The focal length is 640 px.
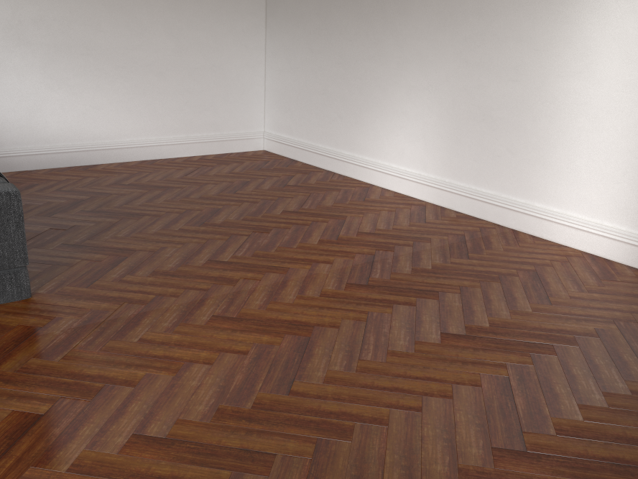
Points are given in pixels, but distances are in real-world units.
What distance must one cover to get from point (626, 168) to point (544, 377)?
7.15 feet

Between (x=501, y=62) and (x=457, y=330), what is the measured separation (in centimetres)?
272

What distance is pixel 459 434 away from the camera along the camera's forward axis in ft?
8.40

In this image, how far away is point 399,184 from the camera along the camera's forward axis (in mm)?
6395

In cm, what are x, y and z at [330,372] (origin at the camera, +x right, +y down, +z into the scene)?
(6, 62, 298)

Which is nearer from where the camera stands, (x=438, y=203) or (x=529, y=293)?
(x=529, y=293)

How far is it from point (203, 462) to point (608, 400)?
1794 mm

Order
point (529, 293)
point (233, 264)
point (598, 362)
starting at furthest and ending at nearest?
point (233, 264)
point (529, 293)
point (598, 362)

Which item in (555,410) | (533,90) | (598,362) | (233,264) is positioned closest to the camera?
(555,410)

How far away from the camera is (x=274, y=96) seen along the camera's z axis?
8.05m

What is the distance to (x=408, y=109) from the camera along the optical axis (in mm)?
6168

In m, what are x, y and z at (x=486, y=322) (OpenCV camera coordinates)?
(0.94, 0.46, 3.58)

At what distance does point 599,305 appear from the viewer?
3.89 m

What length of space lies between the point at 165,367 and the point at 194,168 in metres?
4.45

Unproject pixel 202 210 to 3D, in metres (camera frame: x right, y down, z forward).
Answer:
(-1.01, -0.25, 5.52)

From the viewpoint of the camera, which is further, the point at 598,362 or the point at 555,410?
the point at 598,362

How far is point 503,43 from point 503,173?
1050 millimetres

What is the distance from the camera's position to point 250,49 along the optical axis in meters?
7.92

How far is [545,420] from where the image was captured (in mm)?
2686

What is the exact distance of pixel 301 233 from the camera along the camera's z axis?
197 inches

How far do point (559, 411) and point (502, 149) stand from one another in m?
3.03

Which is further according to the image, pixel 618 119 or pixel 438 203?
pixel 438 203

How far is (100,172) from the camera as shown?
6.75 metres
